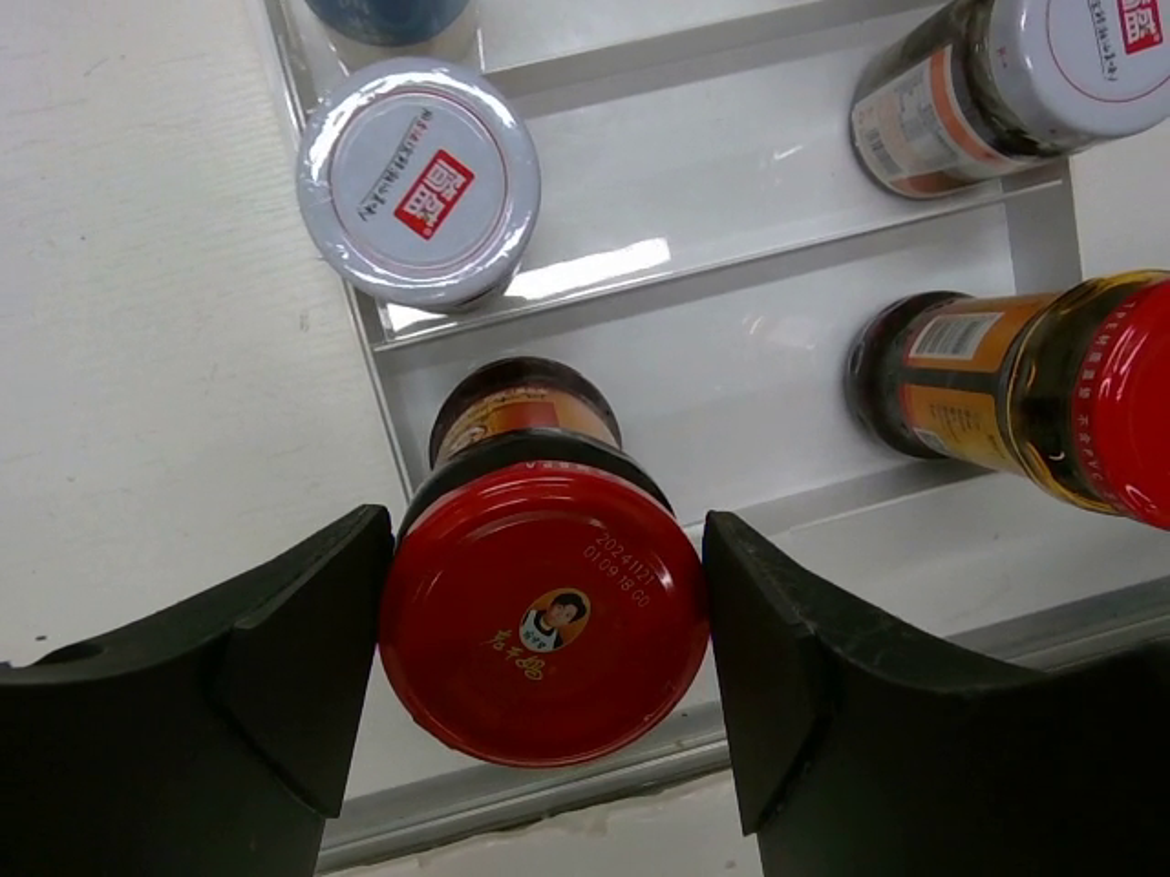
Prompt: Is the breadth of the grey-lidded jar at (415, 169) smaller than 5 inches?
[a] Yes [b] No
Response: [a]

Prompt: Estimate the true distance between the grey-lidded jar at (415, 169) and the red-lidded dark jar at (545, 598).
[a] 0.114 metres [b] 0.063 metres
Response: [a]

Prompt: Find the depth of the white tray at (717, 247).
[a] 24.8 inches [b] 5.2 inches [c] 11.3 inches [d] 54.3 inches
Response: [c]

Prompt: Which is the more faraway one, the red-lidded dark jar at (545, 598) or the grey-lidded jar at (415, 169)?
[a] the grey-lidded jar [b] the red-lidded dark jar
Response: [a]

